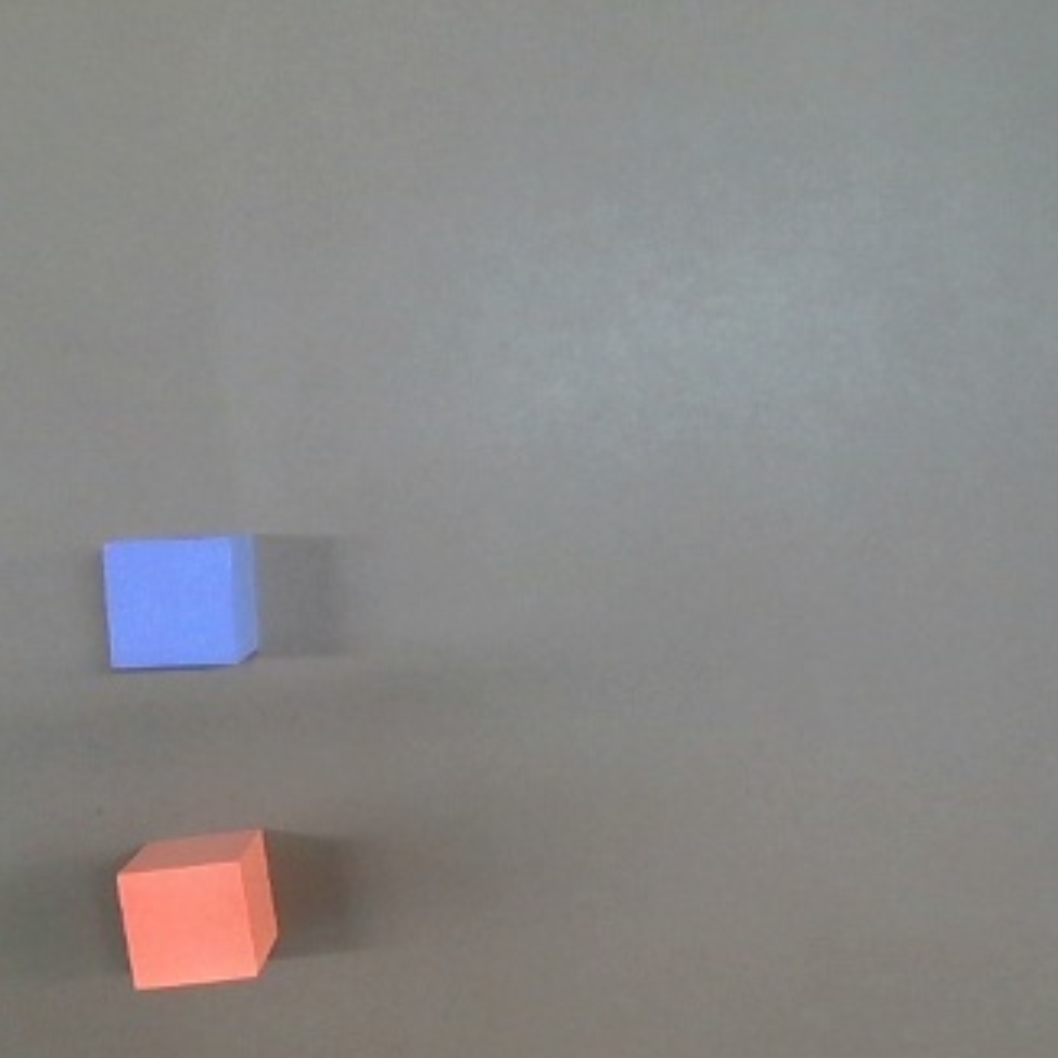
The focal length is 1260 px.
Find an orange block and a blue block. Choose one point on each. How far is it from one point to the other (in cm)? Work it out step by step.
Orange block: pixel (200, 893), depth ≈ 62.0 cm
Blue block: pixel (183, 607), depth ≈ 59.5 cm
Gap in the image plane ≈ 14.0 cm
Depth gap = 62.0 − 59.5 = 2.5 cm
Distance = √(gap in the image plane² + depth gap²) = √(14.0² + 2.5²) = 14.2 cm
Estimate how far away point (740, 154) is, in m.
0.620
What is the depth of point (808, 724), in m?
0.665
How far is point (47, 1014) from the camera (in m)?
0.696
